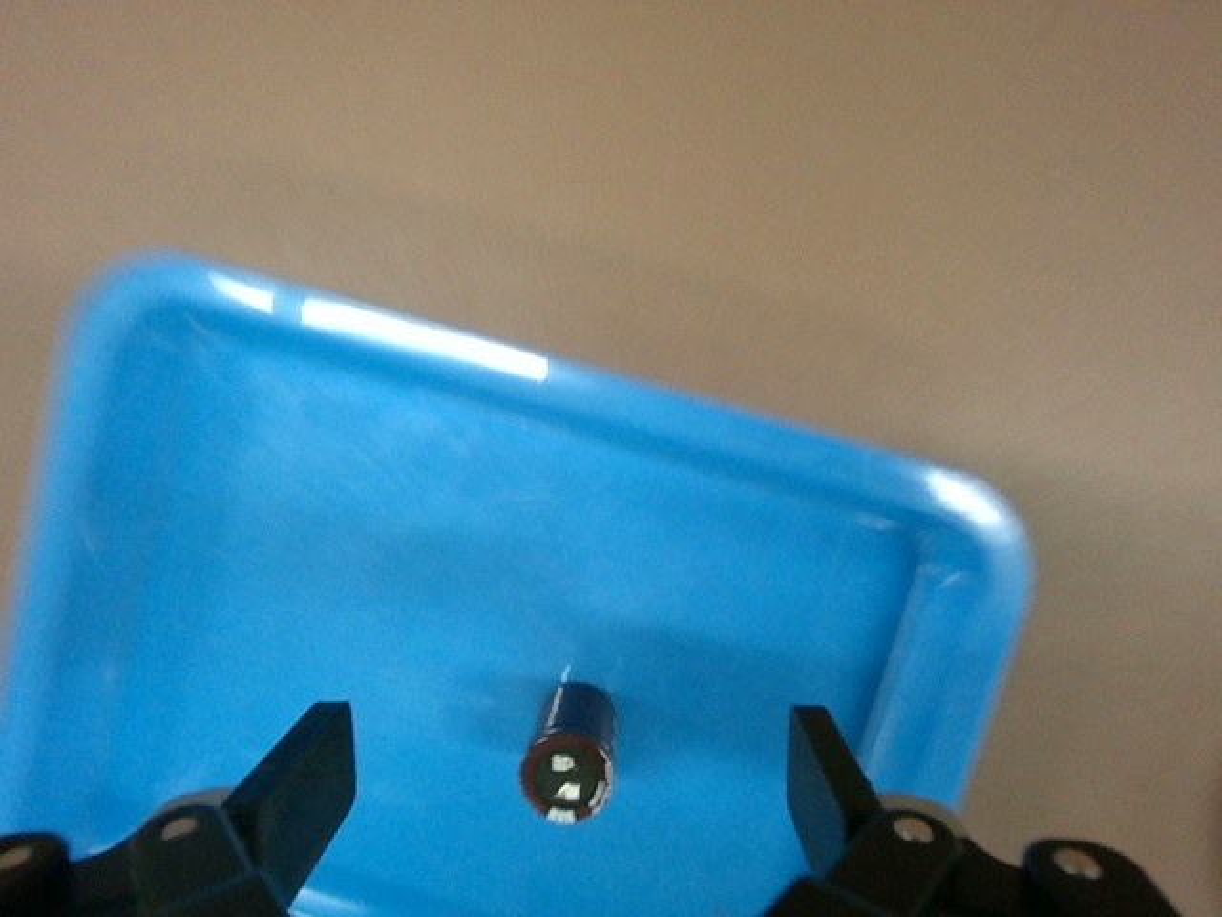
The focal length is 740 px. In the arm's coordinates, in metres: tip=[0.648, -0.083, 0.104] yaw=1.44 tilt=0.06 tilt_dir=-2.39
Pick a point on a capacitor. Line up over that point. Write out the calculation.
Capacitor: at (569, 755)
Spot straight below the gripper: (602, 620)
Offset right in the picture ≈ -0.008 m
Offset up in the picture ≈ -0.030 m
Picture right, in the arm's axes = (cos(yaw), sin(yaw)) = (cos(1.44), sin(1.44)) = (0.130, 0.991)
Picture up, in the arm's axes = (-sin(yaw), cos(yaw)) = (-0.991, 0.130)
Move = offset right × picture right + offset up × picture up = -0.008 × (0.130, 0.991) + (-0.030) × (-0.991, 0.130) = (0.029, -0.012) m
Goal = tip + move = (0.648, -0.083) + (0.029, -0.012) = (0.677, -0.095) m
Distance to move = √(0.029² + (-0.012)²) = 0.031 m
Lined up to begin with (within 0.02 m)? 0.031 ≥ 0.02, so no
